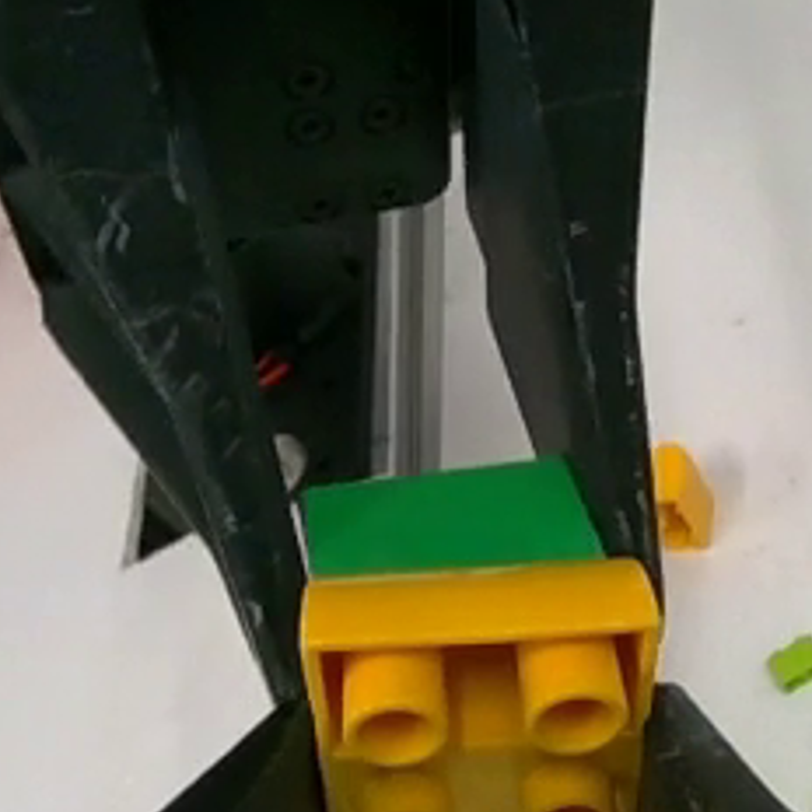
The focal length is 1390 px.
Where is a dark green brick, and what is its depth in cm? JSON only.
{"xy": [474, 516], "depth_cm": 15.2}
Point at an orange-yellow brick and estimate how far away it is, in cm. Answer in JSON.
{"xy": [481, 698], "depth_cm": 13.1}
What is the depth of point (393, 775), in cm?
13.3
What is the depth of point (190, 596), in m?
0.527
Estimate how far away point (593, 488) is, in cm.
15.8
